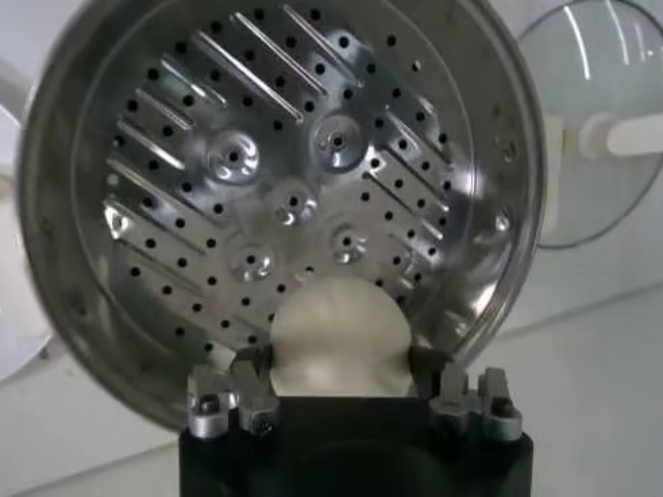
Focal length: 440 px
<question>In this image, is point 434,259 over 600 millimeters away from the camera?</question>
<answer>No.</answer>
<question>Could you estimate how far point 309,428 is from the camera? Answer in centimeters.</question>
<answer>14.9 centimeters.</answer>
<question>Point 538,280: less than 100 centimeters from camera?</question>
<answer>Yes.</answer>
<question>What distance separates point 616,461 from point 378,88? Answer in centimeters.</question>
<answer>37.0 centimeters.</answer>
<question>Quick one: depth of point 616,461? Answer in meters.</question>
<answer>0.382 meters.</answer>
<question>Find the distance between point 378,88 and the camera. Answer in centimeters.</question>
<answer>30.4 centimeters.</answer>
